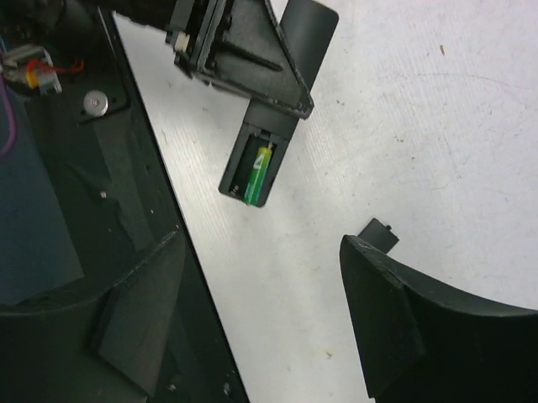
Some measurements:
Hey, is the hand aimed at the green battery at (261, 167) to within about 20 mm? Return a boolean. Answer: False
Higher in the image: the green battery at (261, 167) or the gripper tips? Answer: The green battery at (261, 167)
